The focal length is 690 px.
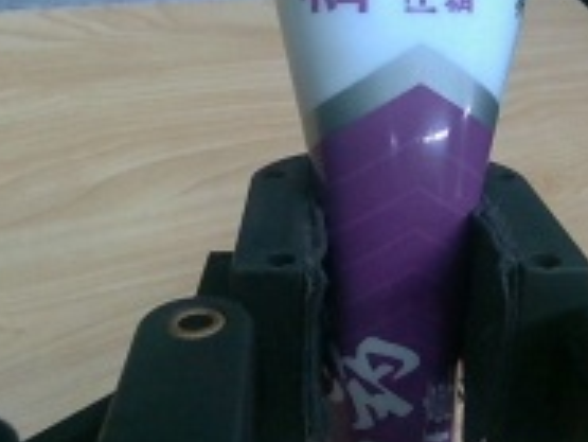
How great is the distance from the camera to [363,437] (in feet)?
0.308

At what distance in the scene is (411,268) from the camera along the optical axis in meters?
0.088

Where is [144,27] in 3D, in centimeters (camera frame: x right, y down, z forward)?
(-8.6, -11.2, 39.7)

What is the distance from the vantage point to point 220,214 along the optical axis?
325 millimetres

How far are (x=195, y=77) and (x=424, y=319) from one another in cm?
31.4

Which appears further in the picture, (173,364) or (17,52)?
(17,52)

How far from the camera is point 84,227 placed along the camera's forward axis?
302mm

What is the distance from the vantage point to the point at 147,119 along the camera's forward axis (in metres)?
0.352

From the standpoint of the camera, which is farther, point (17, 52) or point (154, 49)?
point (154, 49)

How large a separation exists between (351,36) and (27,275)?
0.768 ft

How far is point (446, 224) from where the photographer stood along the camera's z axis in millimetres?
87

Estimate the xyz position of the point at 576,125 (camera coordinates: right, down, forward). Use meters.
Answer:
(0.187, -0.063, 0.447)

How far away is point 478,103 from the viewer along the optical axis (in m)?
0.084

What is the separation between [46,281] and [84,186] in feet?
0.173

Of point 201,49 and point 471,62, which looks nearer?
point 471,62

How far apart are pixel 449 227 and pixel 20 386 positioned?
21.1cm

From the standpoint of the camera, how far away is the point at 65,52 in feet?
1.204

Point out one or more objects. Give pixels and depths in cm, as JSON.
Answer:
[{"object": "purple-and-white toothpaste tube", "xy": [408, 52], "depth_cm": 8.1}]
